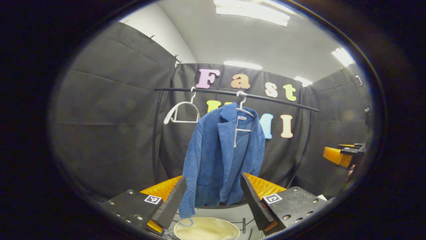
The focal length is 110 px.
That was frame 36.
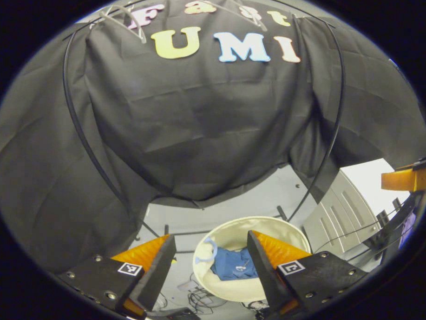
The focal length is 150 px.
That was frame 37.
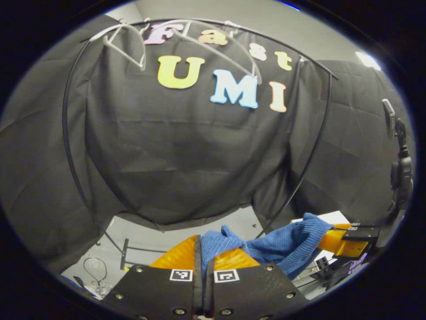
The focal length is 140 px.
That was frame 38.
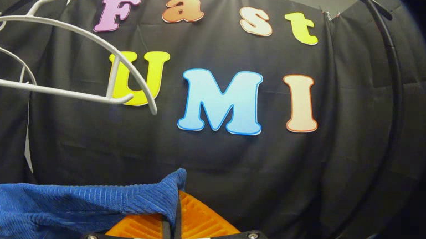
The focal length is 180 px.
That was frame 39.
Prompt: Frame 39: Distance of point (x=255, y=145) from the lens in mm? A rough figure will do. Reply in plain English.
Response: 766 mm from the camera.

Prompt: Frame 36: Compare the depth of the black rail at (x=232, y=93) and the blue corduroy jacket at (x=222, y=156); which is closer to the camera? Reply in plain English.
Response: The nearer one is the blue corduroy jacket.

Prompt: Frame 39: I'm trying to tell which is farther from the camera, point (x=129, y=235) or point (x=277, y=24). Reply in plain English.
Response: Point (x=277, y=24) is the farther one.

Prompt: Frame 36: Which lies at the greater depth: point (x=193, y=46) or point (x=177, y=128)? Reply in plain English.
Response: That's point (x=193, y=46).

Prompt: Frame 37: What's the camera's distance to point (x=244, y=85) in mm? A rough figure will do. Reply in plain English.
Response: 759 mm from the camera.

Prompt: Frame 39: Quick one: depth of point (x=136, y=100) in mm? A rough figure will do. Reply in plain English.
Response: 755 mm or so.

